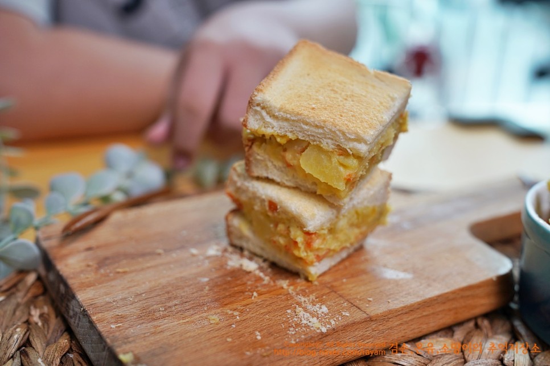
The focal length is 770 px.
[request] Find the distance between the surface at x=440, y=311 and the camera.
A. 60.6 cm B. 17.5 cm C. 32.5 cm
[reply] C
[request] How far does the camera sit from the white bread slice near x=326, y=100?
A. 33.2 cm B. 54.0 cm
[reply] A
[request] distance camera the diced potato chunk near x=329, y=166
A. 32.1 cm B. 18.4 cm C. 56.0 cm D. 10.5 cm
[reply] A
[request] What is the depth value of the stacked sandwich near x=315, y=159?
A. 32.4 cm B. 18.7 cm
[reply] A
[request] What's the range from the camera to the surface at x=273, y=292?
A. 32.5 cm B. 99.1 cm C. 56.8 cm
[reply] A
